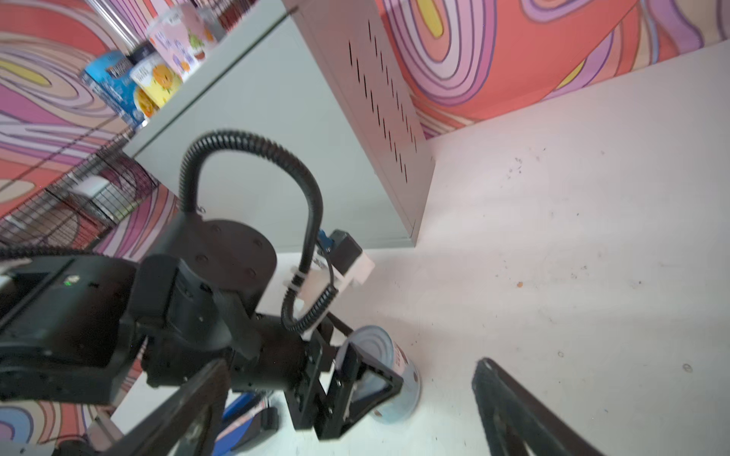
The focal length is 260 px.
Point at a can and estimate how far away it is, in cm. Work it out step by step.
Location: (181, 37)
Edges: (161, 56), (204, 24)
Size in pixels = sqrt((204 - 161)**2 + (56 - 24)**2) = 54 px
Real size ~ 7.0 cm
Distance = focal length * real size / size in pixels = 260 * 7.0 / 54 = 33.7 cm
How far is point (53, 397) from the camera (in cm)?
14.8
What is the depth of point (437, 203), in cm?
46.2
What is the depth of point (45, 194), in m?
0.555
